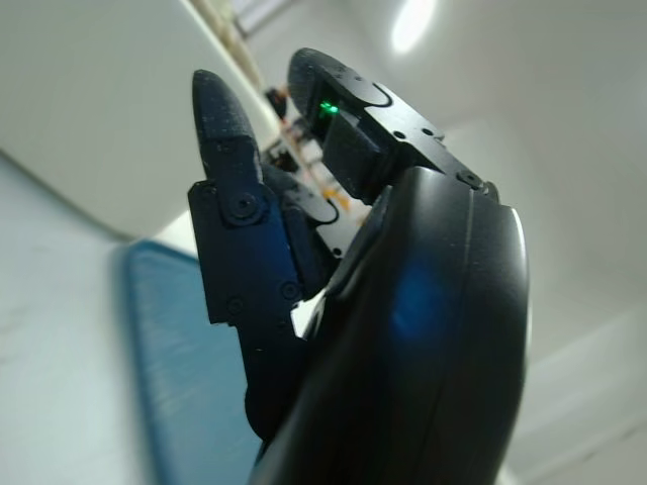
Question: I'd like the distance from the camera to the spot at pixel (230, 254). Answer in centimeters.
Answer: ~7.4 cm.

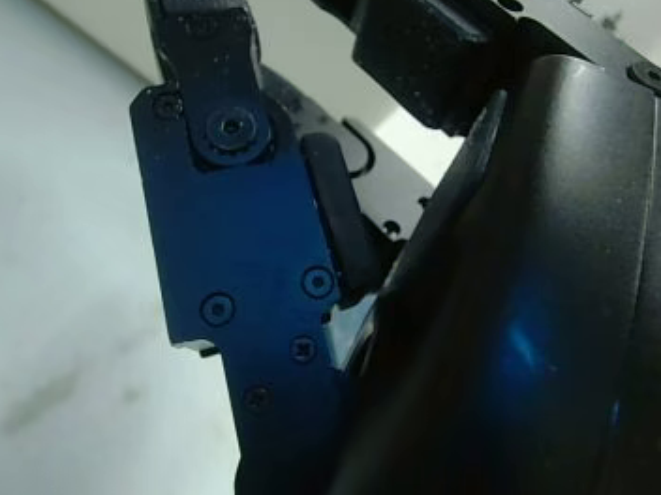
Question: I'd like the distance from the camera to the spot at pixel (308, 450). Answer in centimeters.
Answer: ~7.0 cm.

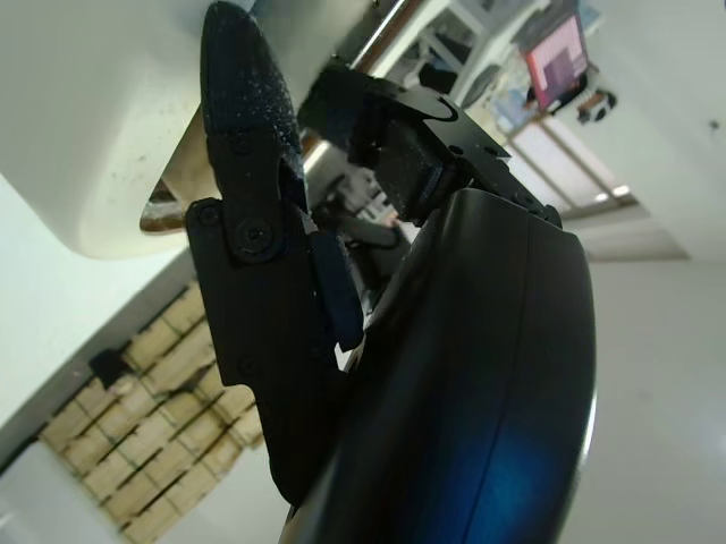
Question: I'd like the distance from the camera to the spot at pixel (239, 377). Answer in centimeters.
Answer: ~7.0 cm.

